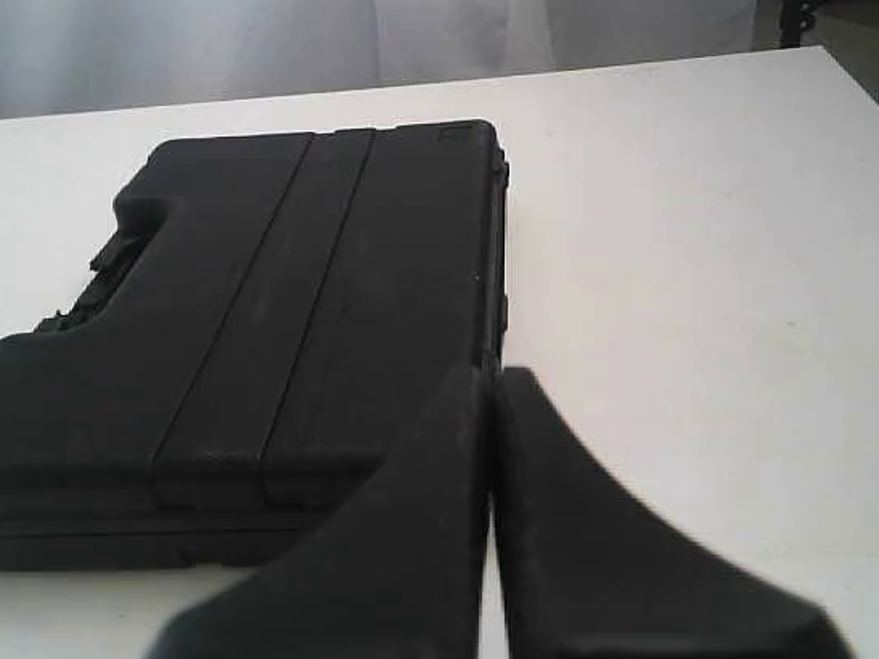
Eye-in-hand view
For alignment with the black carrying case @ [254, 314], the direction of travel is left.
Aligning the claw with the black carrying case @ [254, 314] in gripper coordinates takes 10 centimetres to the left and 7 centimetres down.
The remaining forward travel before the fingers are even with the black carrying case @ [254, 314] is 22 centimetres.
